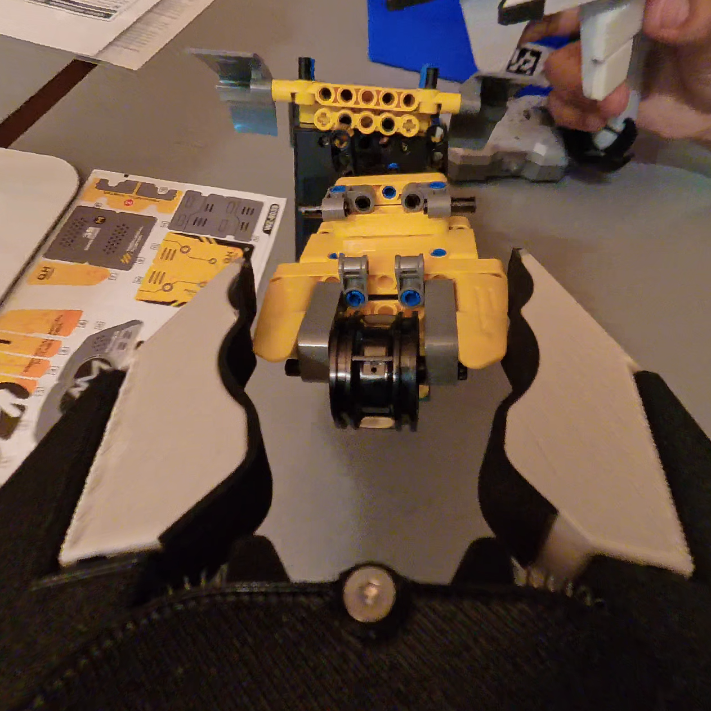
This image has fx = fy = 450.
Comparing the grey table near (656, 293) with the yellow brick vehicle near (378, 304), the object at greater depth is the grey table.
In the real scene, the yellow brick vehicle near (378, 304) and point (661, 191) are separated by 0.31 m, point to point.
How much farther point (661, 191) is than point (206, 429) from the camera: 0.23 m.
The z-distance from the camera to the sticker sheet near (89, 293) is 0.25 m.
Of point (452, 418) and point (209, 234), the more distant from the viewpoint is point (209, 234).
Measured from the camera, point (454, 548) is 0.21 m away.
From the camera, point (515, 223) is more distant than point (26, 298) by 0.04 m.
Measured point to point, the sticker sheet near (89, 293) and the grey table near (656, 293) are 0.34 m apart.
